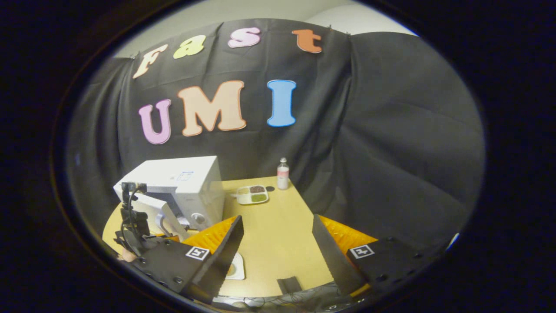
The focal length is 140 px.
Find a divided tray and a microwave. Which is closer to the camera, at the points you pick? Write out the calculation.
Divided tray: pixel (252, 194), depth ≈ 70.3 cm
Microwave: pixel (186, 187), depth ≈ 34.0 cm
Depths: 34.0 < 70.3
Closer: microwave
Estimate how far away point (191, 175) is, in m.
0.403
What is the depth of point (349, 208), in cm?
79.7
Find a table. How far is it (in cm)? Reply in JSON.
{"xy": [278, 234], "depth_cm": 46.3}
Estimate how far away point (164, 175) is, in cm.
38.5
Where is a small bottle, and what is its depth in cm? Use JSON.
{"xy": [282, 173], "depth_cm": 72.4}
